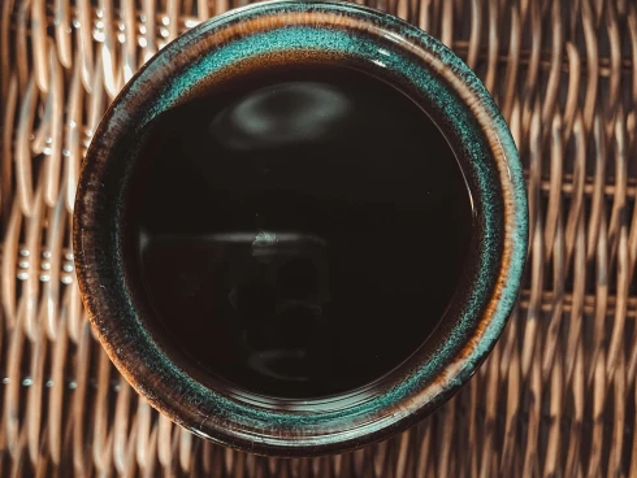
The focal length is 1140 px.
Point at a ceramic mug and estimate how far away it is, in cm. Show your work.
Pixel: (300, 50)
Edge pixels: (215, 439), (398, 18)
Size in the image = sqrt((398 - 215)^2 + (439 - 18)^2) = 459 px
Actual size: about 8.5 cm
Depth = focal length * actual size / size in the image = 1140 * 8.5 / 459 = 21.1 cm
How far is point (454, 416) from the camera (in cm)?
26.2
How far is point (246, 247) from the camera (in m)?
0.222
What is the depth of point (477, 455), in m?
0.263
